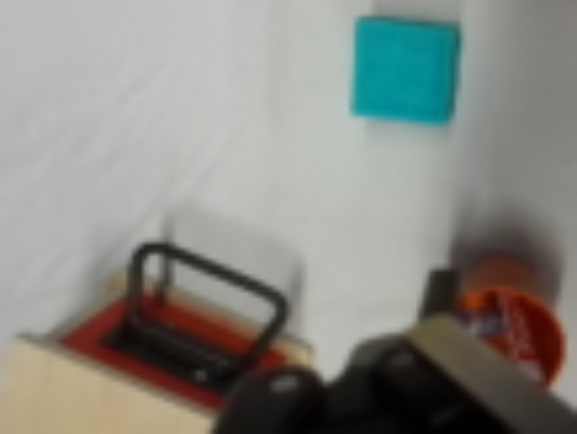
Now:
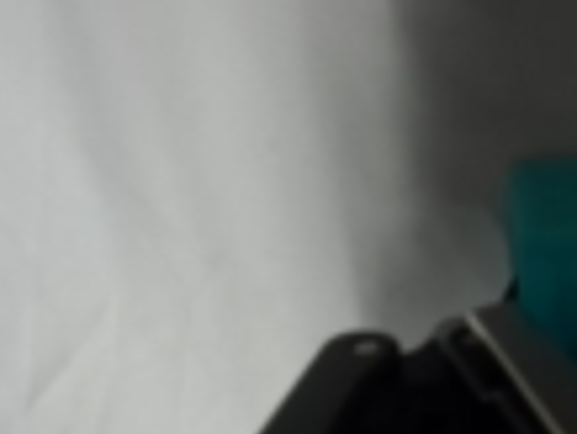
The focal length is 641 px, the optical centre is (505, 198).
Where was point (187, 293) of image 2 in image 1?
[211, 59]
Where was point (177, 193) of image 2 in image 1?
[218, 11]
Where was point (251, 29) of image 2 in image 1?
out of view
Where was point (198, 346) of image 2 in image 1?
[210, 86]
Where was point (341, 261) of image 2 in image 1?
[283, 56]
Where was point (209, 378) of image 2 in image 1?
[211, 103]
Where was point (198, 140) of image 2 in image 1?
out of view
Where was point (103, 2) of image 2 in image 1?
out of view
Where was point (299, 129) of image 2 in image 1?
out of view
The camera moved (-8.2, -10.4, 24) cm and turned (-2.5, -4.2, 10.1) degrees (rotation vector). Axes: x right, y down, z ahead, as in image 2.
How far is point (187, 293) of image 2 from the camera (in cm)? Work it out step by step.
In image 1: (211, 59)
Lens distortion: small
With the camera's turn undone = (211, 59) rotated by (2.5, 4.2, -10.1) degrees = (242, 83)
Disparity in y = 83 - 293 = -210 px
Pixels from centre = 83 - 198 = -115 px
Depth = (focal length * move down - pixels from centre * move ahead) / disparity = (641 * (-10.4) - (-115) * 24) / (-210) = (-6666.4 - (-2760)) / (-210) = -3906.4 / (-210) = 18.6 cm
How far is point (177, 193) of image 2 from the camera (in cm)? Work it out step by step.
In image 1: (218, 11)
Lens distortion: small
With the camera's turn undone = (218, 11) rotated by (2.5, 4.2, -10.1) degrees = (240, 35)
Disparity in y = 35 - 193 = -158 px
Pixels from centre = 35 - 198 = -163 px
Depth = (focal length * move down - pixels from centre * move ahead) / disparity = (641 * (-10.4) - (-163) * 24) / (-158) = (-6666.4 - (-3912)) / (-158) = -2754.4 / (-158) = 17.4 cm
